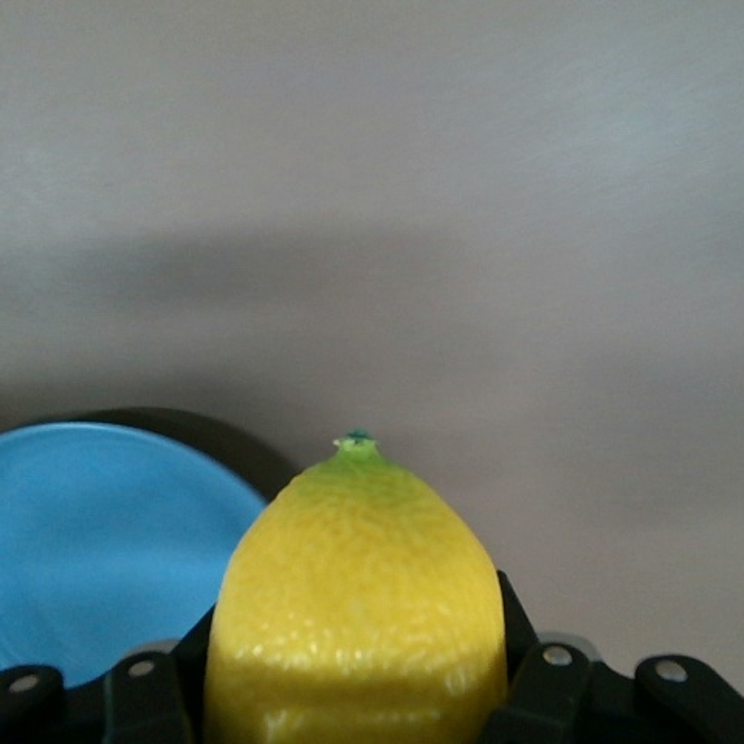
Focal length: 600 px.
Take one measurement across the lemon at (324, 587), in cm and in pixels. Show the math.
Physical span: about 5.5 cm
Endpoints: (222, 587), (498, 587)
Span in pixels = 498 - 222 = 276 px
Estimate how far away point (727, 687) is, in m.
0.101
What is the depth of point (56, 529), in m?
0.290
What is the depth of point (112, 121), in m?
0.247
